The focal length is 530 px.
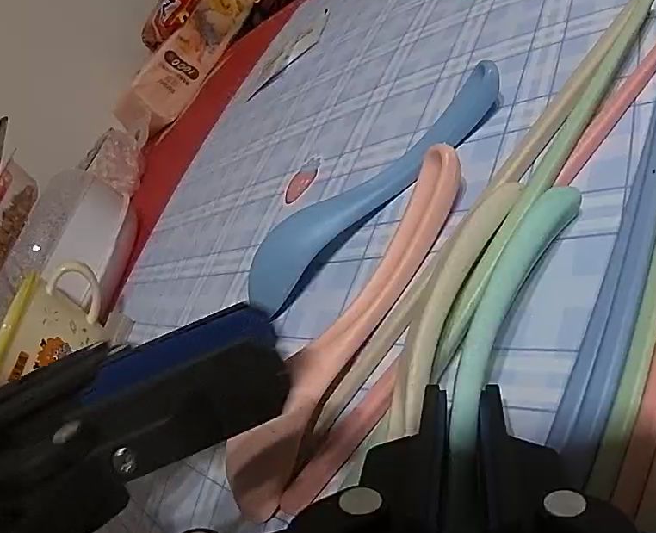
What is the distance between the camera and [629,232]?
0.121 metres

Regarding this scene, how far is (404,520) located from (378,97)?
240 mm

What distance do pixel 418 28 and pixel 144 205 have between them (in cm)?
38.0

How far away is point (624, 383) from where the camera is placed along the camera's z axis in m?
0.102

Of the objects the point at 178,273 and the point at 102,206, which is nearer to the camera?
the point at 178,273

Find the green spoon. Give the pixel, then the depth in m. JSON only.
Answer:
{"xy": [512, 258], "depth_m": 0.133}

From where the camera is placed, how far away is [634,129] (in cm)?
13.8

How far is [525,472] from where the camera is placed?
8.4 centimetres

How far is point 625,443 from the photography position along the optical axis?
0.094 metres

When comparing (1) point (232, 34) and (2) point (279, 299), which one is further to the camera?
(1) point (232, 34)

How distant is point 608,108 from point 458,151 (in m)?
0.063

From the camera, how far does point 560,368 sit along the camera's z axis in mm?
118

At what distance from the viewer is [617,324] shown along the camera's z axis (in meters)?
0.110

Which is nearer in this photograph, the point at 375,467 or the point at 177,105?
the point at 375,467

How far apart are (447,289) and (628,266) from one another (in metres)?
0.049

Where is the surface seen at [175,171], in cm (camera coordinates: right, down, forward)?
(-16.3, -9.6, 53.5)

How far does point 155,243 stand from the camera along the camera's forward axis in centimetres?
44.8

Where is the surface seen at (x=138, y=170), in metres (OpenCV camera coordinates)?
(-0.251, -0.119, 0.651)
